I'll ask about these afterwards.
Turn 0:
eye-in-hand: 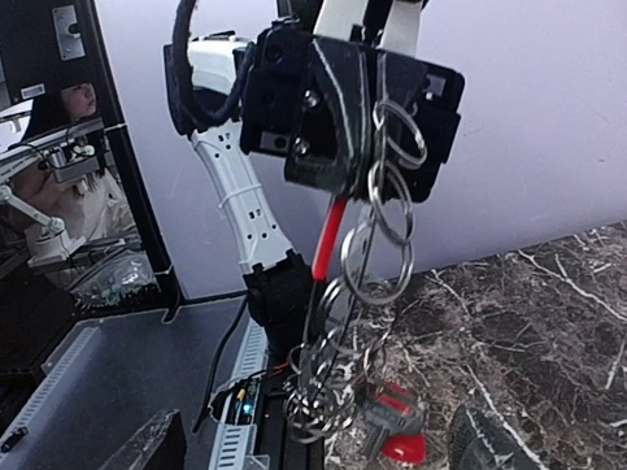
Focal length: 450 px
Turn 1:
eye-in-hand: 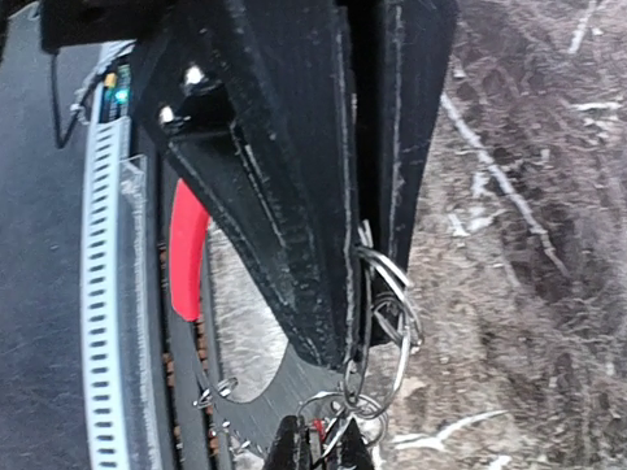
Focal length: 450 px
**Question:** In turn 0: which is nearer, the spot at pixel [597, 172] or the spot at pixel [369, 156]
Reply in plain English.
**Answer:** The spot at pixel [597, 172] and the spot at pixel [369, 156] differ in depth, and the closer of them is the spot at pixel [369, 156].

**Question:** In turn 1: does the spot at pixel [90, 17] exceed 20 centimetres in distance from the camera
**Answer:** no

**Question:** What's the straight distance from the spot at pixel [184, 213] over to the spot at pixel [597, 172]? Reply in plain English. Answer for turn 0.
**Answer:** Taking depth into account, the spot at pixel [184, 213] and the spot at pixel [597, 172] are 78.2 centimetres apart.

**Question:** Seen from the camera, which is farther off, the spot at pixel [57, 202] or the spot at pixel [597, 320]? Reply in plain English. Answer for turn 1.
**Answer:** Of the pair the spot at pixel [57, 202] and the spot at pixel [597, 320], the one farther out is the spot at pixel [57, 202].

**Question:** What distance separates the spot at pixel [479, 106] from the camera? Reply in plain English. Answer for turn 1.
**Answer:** The camera depth at the spot at pixel [479, 106] is 30.9 centimetres.

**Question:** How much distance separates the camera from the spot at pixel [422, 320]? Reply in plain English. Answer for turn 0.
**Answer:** The range from the camera to the spot at pixel [422, 320] is 62.3 centimetres.

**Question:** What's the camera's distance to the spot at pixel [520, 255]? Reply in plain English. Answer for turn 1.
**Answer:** The distance between the lens and the spot at pixel [520, 255] is 27.1 centimetres.

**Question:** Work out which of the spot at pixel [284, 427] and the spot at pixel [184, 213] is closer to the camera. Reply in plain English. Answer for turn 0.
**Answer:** Comparing how far the spot at pixel [284, 427] and the spot at pixel [184, 213] are from the camera, the nearer is the spot at pixel [284, 427].

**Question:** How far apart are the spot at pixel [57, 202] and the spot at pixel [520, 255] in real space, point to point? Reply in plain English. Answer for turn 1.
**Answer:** Going straight from the spot at pixel [57, 202] to the spot at pixel [520, 255] covers 40.5 centimetres.

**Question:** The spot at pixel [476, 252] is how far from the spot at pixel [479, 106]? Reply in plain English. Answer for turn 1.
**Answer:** Between the spot at pixel [479, 106] and the spot at pixel [476, 252], the distance is 11.3 centimetres.

